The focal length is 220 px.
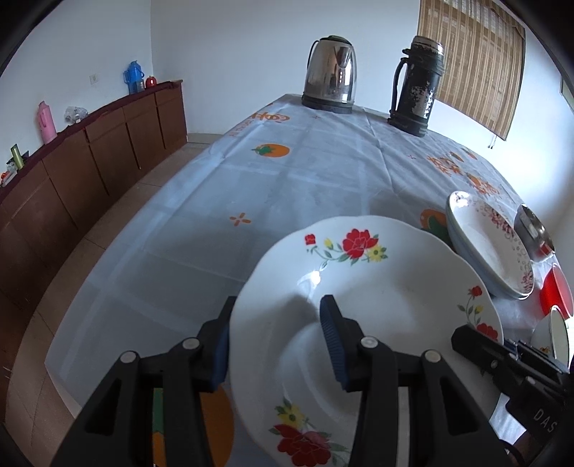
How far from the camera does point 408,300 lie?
0.439ft

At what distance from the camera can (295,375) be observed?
99 mm

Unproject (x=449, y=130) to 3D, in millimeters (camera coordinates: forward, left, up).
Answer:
(1320, -1518, 1035)

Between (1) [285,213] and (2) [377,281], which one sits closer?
(2) [377,281]

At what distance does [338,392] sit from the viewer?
0.10 metres

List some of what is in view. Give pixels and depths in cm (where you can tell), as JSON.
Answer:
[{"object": "floral tablecloth", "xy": [323, 180], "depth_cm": 26.7}, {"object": "white scalloped plate", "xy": [377, 305], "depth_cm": 13.4}, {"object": "blue flask", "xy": [133, 76]}, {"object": "steel electric kettle", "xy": [332, 74], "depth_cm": 45.8}, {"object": "red bowl", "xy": [556, 295]}, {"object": "pink flask", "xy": [47, 122]}]

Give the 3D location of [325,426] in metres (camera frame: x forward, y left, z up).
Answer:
(0.078, -0.022, -0.087)

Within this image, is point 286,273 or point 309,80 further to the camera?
point 309,80

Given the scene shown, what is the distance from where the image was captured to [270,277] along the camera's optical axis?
0.12 meters

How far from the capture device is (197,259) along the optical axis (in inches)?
6.87

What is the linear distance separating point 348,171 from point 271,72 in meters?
1.84

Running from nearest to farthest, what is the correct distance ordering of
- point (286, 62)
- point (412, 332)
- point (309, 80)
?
point (412, 332)
point (309, 80)
point (286, 62)

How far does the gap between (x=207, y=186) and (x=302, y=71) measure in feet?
6.03

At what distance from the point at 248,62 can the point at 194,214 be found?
2.02 m

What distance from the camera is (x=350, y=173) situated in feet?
0.94

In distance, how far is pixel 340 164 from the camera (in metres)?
0.30

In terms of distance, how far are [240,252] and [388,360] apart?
143mm

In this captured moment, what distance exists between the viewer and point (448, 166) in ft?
1.26
